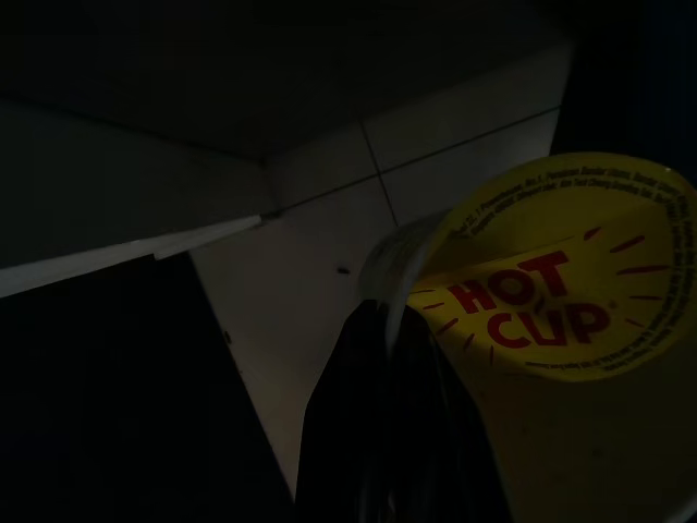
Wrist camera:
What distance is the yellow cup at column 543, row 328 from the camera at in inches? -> 5.6
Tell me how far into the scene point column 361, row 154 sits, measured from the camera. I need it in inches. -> 26.9
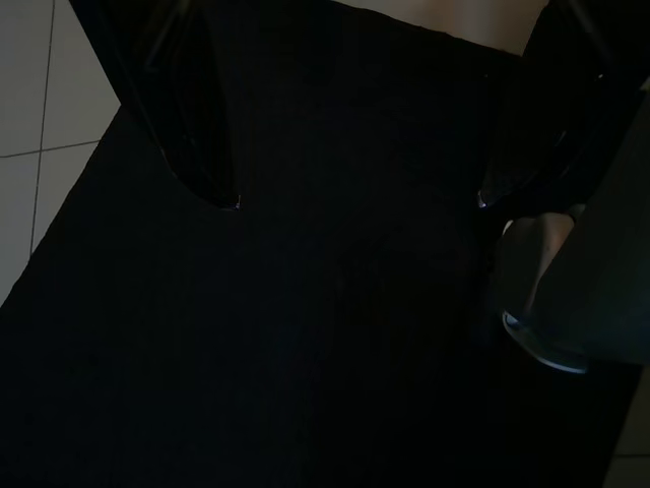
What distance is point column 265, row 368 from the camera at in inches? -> 22.2
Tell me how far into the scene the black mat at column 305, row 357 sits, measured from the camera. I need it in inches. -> 22.2
